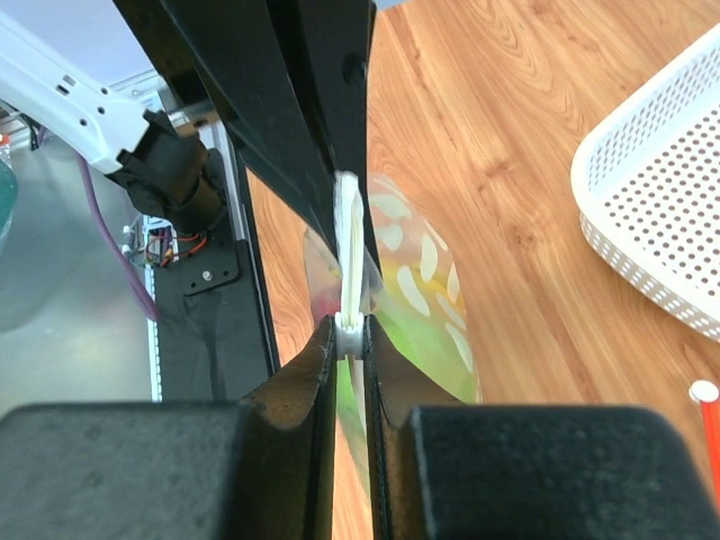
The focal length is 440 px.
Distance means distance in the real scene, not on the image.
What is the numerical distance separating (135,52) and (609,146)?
2.133 feet

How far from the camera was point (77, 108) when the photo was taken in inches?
14.05

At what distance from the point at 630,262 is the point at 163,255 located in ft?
1.588

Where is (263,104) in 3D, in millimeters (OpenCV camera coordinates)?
(-24, -43, 115)

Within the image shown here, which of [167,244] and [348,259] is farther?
[167,244]

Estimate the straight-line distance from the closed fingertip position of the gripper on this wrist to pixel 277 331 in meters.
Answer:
0.322

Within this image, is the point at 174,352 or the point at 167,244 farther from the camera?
the point at 167,244

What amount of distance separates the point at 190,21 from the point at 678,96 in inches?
19.24

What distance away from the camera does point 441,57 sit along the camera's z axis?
564mm

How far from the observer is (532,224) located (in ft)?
1.458

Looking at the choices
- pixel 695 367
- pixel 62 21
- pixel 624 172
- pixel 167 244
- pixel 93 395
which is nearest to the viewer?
pixel 695 367

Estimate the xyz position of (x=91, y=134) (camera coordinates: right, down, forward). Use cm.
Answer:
(-22.5, -11.4, 36.9)

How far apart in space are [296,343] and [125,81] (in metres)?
0.525

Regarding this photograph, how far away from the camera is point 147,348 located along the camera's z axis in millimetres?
477

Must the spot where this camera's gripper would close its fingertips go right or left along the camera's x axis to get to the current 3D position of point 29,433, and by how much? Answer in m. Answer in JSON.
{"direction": "left", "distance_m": 0.024}

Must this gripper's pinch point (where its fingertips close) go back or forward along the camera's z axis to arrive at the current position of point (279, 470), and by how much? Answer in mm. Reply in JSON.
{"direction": "back", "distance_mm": 104}

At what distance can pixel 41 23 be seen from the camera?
575 mm

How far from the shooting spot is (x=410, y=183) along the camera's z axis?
1.626ft

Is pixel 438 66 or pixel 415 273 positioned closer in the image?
pixel 415 273

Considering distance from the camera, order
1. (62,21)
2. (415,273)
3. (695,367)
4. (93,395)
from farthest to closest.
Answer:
(62,21), (93,395), (695,367), (415,273)

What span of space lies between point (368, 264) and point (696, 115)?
1.569 feet

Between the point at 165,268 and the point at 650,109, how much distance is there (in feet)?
1.747

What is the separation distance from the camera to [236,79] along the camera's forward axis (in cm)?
10.7

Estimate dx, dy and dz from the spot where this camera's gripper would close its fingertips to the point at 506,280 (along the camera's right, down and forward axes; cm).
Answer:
(15.0, -0.8, 27.7)

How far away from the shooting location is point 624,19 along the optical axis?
525mm

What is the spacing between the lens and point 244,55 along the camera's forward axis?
103 mm

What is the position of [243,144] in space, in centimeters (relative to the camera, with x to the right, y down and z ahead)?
(-4.2, -4.7, 16.5)
